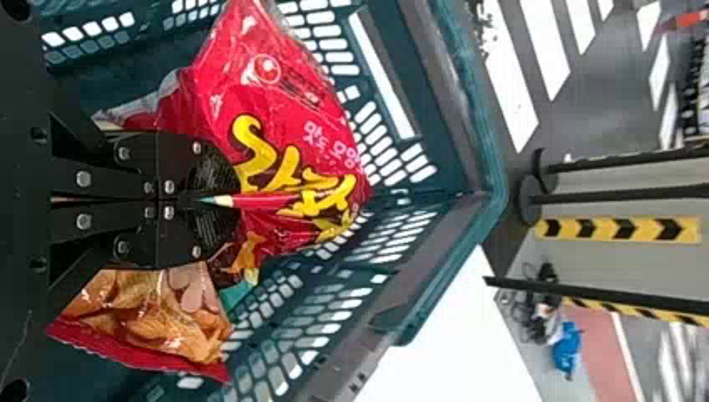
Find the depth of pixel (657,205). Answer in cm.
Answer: That's 198.9 cm.
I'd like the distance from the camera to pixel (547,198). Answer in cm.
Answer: I'd say 218.9 cm.
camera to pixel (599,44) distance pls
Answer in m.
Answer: About 3.584 m.
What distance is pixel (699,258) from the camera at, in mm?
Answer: 1832 mm, roughly.
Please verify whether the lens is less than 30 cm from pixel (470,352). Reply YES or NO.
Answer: NO
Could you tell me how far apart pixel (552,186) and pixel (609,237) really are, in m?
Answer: It's about 0.608 m.
